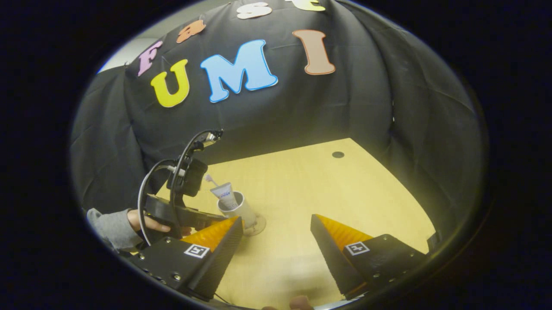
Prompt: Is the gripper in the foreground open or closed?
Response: It is open.

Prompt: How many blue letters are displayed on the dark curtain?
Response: There is one blue letter on the curtain.

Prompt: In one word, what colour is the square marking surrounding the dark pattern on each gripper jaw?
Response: White

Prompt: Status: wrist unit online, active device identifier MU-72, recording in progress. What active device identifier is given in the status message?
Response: The active device identifier is MU-72.

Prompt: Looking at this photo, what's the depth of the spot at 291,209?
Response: About 37.0 centimeters from the camera.

